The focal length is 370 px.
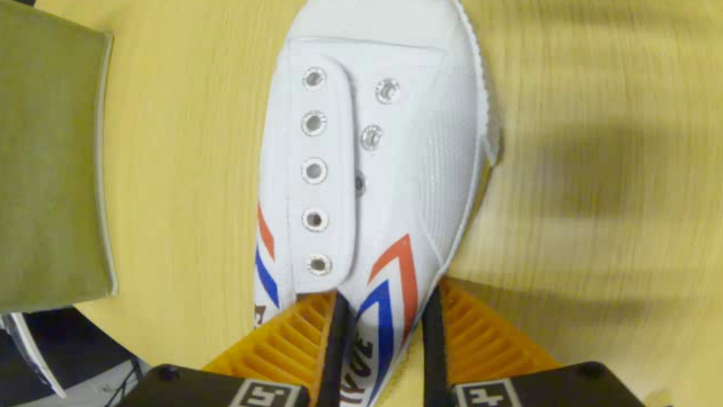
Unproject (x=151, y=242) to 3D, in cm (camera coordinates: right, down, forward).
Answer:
(-15.4, 3.9, 24.2)

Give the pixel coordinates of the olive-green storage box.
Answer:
[17,156]

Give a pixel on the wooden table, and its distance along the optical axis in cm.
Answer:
(667,69), 11.9 cm

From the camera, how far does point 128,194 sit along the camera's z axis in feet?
0.823

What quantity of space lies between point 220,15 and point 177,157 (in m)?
0.115

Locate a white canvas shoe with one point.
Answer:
[373,149]

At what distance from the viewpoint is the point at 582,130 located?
0.139 meters

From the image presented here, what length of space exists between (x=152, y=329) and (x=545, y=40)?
0.358m

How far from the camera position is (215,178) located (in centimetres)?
21.1

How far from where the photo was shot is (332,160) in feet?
0.421

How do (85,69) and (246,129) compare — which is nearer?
(246,129)

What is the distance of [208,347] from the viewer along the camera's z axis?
23.3cm

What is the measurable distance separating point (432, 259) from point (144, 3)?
0.335 metres

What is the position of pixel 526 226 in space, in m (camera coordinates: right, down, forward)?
(0.071, 0.013, 0.150)

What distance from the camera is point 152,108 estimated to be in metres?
0.233

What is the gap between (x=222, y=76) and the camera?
20.7cm

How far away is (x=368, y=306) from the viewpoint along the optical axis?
134mm

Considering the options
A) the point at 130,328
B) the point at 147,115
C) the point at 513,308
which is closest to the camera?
the point at 513,308

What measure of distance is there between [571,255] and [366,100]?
11.5cm

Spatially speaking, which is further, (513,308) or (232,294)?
(232,294)
